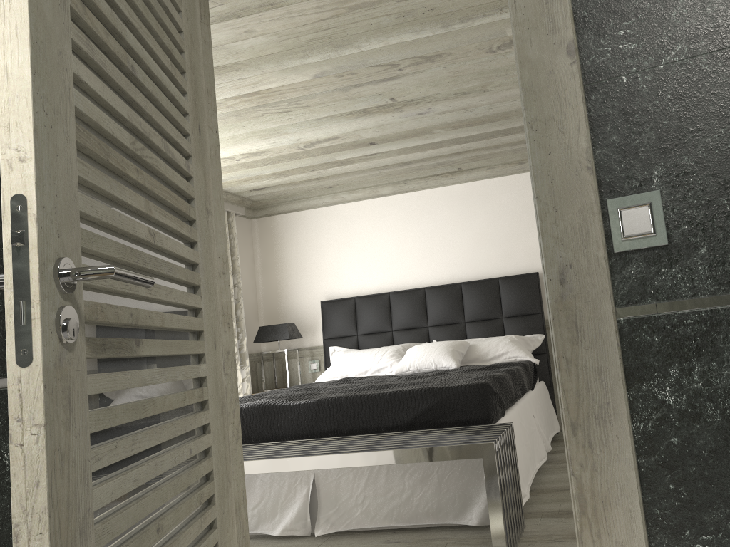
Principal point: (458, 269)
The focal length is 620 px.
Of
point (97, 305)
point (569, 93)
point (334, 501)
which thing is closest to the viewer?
point (97, 305)

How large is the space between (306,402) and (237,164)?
265cm

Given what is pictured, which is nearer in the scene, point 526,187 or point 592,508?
point 592,508

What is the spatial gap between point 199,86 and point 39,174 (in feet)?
3.77

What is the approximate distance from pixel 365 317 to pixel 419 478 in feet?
10.8

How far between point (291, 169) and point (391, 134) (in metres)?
1.21

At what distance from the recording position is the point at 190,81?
1934 millimetres

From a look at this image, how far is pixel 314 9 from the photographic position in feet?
10.4

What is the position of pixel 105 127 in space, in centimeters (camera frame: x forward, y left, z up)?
(126, 72, 29)

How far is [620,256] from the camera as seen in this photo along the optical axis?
1.48 meters

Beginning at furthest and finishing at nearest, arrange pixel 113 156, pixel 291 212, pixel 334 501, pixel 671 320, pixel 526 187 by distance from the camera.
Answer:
pixel 291 212 > pixel 526 187 > pixel 334 501 > pixel 671 320 > pixel 113 156

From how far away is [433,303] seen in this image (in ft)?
21.4

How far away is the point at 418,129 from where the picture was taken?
513cm

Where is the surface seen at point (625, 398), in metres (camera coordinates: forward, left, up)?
(1.44, -0.39, -0.30)

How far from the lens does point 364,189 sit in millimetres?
6838

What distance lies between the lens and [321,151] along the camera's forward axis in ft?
17.8

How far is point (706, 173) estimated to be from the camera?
1.41m

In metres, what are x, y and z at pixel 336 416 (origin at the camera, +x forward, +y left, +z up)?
(3.72, 0.73, -0.88)

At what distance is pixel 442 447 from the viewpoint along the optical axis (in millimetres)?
2912

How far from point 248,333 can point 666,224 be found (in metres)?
6.17

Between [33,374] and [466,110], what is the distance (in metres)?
4.19

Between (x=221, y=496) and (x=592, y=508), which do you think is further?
(x=221, y=496)

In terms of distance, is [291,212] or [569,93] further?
[291,212]
